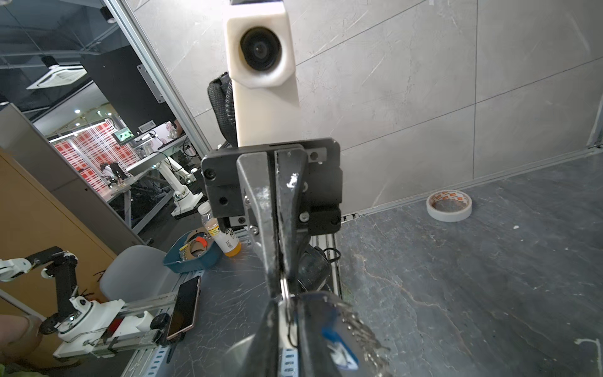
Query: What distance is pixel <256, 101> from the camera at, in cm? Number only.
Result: 13.8
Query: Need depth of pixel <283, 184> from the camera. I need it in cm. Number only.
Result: 11.8
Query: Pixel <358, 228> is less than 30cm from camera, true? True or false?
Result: false
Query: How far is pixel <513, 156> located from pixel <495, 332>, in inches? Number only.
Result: 20.1
